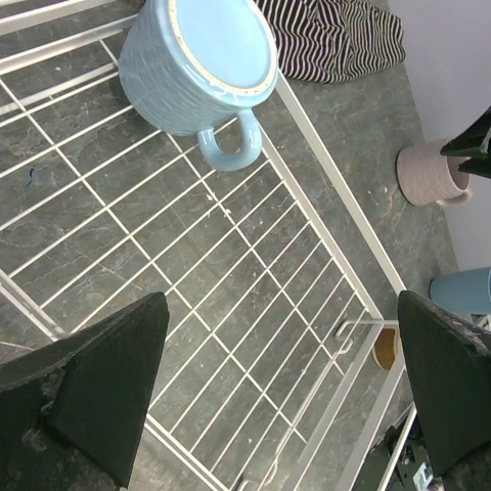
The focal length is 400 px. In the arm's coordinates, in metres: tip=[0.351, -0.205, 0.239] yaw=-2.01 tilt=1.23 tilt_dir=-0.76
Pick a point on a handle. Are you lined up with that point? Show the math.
Handle: at (226, 163)
Going straight down, the gripper lands at: (92, 319)
Offset right in the image ≈ 0.068 m
Offset up in the image ≈ 0.125 m
Image right, in the arm's axes = (cos(yaw), sin(yaw)) = (cos(-2.01), sin(-2.01)) = (-0.425, -0.905)
Image up, in the arm's axes = (-sin(yaw), cos(yaw)) = (0.905, -0.425)
Move = offset right × image right + offset up × image up = 0.068 × (-0.425, -0.905) + 0.125 × (0.905, -0.425) = (0.084, -0.115) m
Target = tip + move = (0.351, -0.205) + (0.084, -0.115) = (0.435, -0.320) m
Distance to move = √(0.084² + (-0.115)²) = 0.142 m
Lined up (within 0.02 m)? 0.142 ≥ 0.02, so no
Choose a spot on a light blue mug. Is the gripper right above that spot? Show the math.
Light blue mug: at (199, 58)
Going straight down, the gripper lands at: (92, 319)
Offset right in the image ≈ 0.011 m
Offset up in the image ≈ 0.163 m
Image right, in the arm's axes = (cos(yaw), sin(yaw)) = (cos(-2.01), sin(-2.01)) = (-0.425, -0.905)
Image up, in the arm's axes = (-sin(yaw), cos(yaw)) = (0.905, -0.425)
Move = offset right × image right + offset up × image up = 0.011 × (-0.425, -0.905) + 0.163 × (0.905, -0.425) = (0.143, -0.079) m
Target = tip + move = (0.351, -0.205) + (0.143, -0.079) = (0.494, -0.284) m
Distance to move = √(0.143² + (-0.079)²) = 0.163 m
Lined up (within 0.02 m)? 0.163 ≥ 0.02, so no
